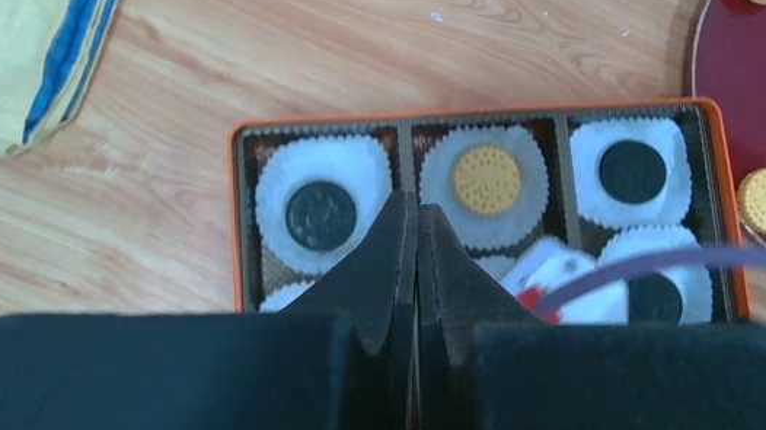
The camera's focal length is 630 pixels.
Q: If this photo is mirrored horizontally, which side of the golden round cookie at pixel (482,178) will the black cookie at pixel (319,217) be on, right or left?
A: right
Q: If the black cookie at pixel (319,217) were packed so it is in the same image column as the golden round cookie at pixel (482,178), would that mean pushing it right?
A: yes
